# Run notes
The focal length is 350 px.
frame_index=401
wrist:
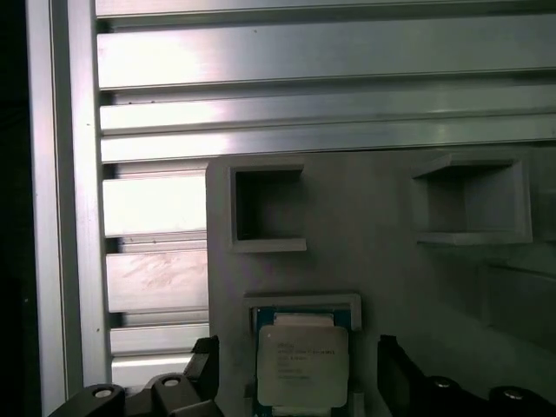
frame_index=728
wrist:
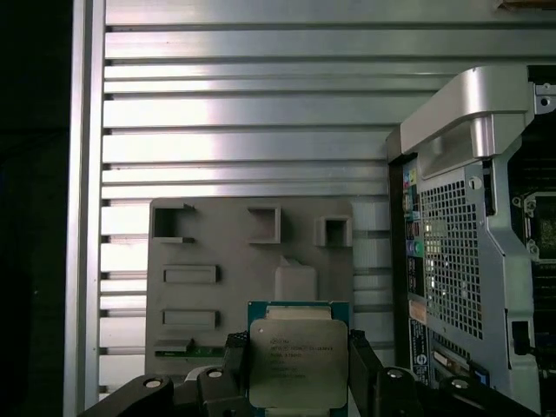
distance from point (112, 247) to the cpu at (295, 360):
295 millimeters
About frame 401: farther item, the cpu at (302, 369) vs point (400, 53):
Point (400, 53)
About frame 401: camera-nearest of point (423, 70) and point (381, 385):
Point (381, 385)
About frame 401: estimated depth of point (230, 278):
177 millimeters
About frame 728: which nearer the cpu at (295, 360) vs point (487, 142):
The cpu at (295, 360)
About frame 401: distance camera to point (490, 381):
178 millimeters
